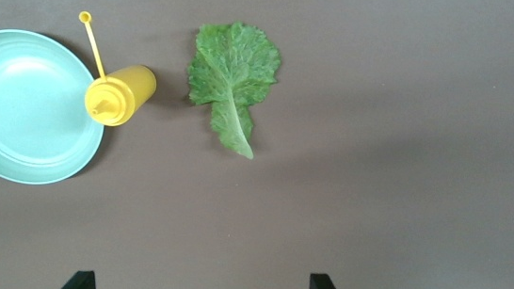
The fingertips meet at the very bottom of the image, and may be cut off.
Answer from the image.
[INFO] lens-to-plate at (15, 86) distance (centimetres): 46.9
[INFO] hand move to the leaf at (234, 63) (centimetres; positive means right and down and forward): [2.0, -13.3, 31.3]
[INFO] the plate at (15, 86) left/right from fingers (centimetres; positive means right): -26.4
